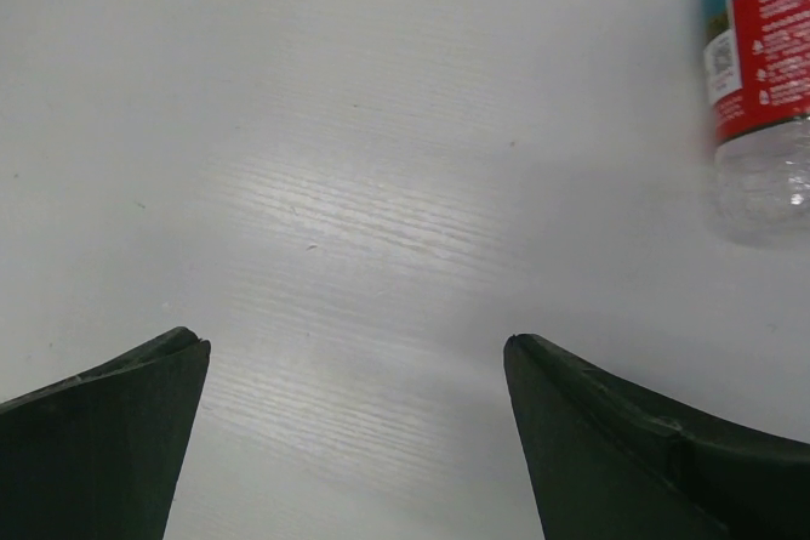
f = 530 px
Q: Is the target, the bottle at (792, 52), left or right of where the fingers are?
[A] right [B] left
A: A
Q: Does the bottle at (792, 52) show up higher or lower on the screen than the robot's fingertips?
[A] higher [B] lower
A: A
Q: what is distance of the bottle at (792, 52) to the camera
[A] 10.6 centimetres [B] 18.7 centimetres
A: B
